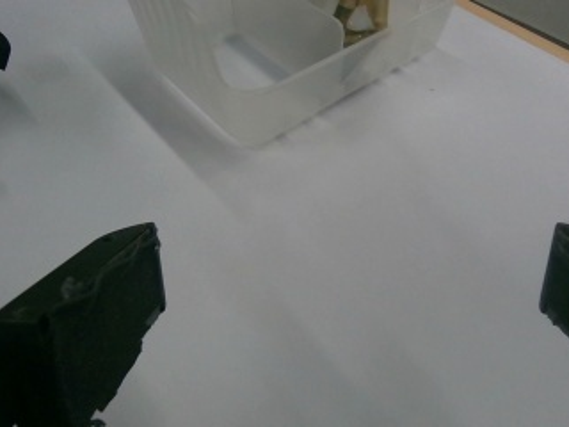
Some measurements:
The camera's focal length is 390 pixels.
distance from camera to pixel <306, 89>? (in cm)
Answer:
approx. 24.0 cm
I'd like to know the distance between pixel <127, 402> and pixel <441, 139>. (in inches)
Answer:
approx. 9.6 in
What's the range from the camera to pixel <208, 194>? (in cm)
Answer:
approx. 24.2 cm
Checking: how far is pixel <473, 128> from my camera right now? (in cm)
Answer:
approx. 27.3 cm
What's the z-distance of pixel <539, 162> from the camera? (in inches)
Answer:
approx. 10.0 in
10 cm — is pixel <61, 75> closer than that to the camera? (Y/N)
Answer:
N
